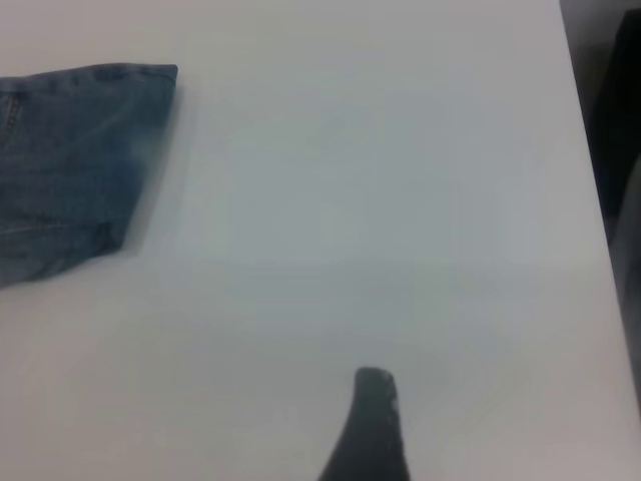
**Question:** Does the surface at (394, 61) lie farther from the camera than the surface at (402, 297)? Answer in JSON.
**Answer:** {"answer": true}

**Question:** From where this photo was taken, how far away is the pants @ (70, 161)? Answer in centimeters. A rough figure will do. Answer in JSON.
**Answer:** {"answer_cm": 52}

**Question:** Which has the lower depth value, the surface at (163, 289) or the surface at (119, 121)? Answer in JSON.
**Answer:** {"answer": "surface at (163, 289)"}

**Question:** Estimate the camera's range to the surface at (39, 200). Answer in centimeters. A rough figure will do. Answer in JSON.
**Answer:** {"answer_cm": 49}

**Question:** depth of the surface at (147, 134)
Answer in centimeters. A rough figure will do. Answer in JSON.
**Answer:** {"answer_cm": 53}

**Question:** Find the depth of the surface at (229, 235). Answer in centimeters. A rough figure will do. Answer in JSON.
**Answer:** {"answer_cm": 49}

